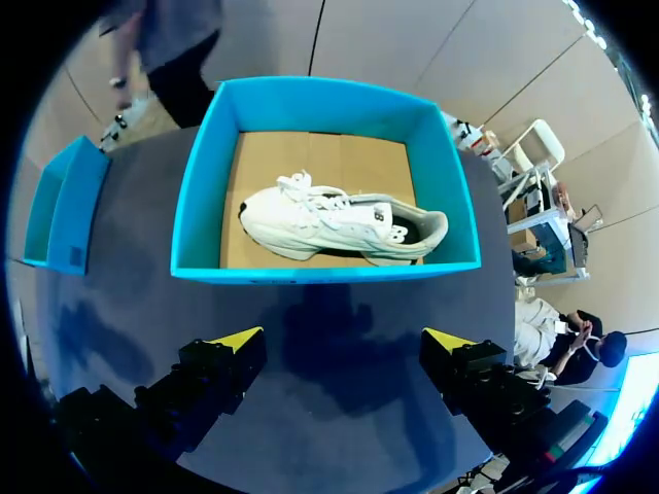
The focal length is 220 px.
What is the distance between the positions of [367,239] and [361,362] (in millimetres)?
214

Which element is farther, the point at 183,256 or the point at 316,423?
the point at 316,423

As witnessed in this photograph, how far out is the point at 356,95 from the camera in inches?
11.50

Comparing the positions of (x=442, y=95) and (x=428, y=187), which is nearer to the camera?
(x=428, y=187)

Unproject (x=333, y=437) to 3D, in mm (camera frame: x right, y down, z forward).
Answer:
(-20, 338, 290)

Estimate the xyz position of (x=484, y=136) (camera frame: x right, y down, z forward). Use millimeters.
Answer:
(1278, -1063, 1456)

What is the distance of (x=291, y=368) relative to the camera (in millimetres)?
305

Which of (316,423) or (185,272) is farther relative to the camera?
(316,423)

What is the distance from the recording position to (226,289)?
30.5cm

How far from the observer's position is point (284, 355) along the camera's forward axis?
0.307 meters

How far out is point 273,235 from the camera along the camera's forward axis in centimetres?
27.6

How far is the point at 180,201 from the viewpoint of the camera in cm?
18.4

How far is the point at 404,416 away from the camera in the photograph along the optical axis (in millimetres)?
325

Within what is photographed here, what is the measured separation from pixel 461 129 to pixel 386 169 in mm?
1960

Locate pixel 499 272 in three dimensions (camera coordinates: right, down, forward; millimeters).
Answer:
(388, 47, 439)

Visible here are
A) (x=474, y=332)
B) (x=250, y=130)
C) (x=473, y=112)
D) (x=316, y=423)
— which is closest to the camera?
(x=316, y=423)

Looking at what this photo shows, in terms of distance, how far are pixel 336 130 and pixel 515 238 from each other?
117.7 centimetres

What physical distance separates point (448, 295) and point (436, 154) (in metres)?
0.268

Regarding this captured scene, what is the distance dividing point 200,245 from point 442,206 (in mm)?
366

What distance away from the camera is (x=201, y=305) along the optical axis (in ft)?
0.952

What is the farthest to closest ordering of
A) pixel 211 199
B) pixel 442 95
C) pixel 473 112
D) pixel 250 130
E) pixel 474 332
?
pixel 473 112 > pixel 442 95 > pixel 474 332 > pixel 250 130 > pixel 211 199

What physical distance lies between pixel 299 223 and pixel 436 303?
29.0cm

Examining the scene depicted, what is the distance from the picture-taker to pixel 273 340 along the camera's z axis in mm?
308
